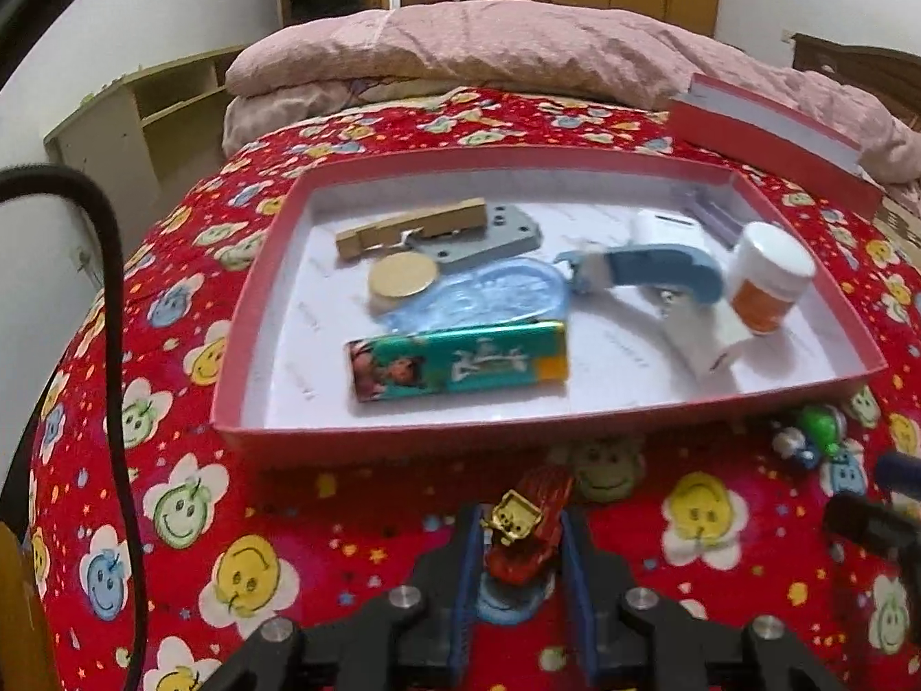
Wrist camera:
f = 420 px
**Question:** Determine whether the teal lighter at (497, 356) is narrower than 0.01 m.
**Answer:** no

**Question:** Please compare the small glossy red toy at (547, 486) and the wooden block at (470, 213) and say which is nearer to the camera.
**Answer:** the small glossy red toy

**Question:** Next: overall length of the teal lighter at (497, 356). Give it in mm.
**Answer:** 76 mm

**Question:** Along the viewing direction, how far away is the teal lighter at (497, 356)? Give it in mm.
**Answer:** 145 mm

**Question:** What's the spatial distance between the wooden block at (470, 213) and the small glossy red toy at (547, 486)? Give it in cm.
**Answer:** 13.4 cm

